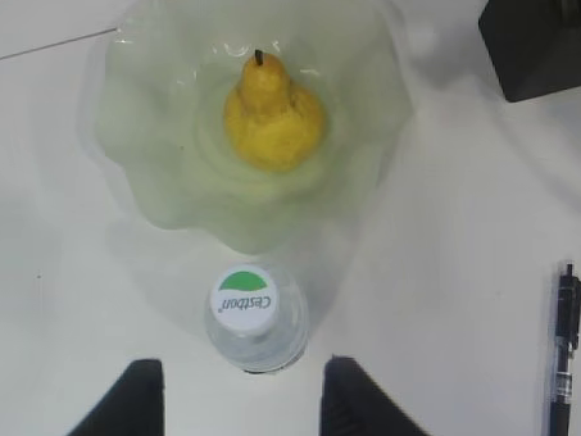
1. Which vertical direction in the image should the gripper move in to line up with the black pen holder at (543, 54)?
Up
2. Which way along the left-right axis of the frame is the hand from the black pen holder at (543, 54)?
Left
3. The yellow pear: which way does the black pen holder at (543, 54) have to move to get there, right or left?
Left
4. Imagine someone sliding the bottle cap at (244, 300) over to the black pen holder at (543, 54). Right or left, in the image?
Right
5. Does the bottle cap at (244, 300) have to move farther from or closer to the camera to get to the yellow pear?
Farther
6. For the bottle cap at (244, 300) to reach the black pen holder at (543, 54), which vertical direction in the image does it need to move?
Up
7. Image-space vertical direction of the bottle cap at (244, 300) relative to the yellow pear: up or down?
Down
